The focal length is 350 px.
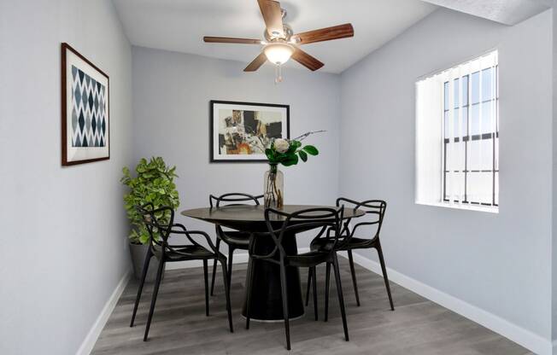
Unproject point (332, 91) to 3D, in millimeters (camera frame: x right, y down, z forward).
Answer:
(742, -1175, 4824)

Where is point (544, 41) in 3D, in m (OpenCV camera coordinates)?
(1.63, -0.83, 2.16)

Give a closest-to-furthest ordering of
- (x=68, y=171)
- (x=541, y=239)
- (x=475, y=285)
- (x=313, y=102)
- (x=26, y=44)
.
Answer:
(x=26, y=44) → (x=68, y=171) → (x=541, y=239) → (x=475, y=285) → (x=313, y=102)

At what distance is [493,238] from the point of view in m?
2.53

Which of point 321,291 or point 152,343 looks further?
point 321,291

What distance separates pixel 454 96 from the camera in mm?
2953

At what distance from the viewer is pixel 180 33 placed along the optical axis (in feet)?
11.7

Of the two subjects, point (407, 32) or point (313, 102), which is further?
point (313, 102)

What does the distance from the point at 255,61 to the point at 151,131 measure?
1.59m

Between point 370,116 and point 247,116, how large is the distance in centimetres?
148

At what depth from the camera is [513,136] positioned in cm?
236

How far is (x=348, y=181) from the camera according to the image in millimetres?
4598

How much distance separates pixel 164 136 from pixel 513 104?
3.38 m

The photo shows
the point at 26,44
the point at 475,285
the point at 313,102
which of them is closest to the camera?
the point at 26,44

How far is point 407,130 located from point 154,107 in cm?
278

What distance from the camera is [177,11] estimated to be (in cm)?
307

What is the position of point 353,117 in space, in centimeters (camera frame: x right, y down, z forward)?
(95, -77, 448)

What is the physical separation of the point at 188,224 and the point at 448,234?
9.08 feet

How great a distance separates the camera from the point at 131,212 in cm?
333

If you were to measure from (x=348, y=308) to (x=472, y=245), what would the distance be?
1.09 m

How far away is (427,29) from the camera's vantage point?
316 cm

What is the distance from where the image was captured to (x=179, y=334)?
244 centimetres
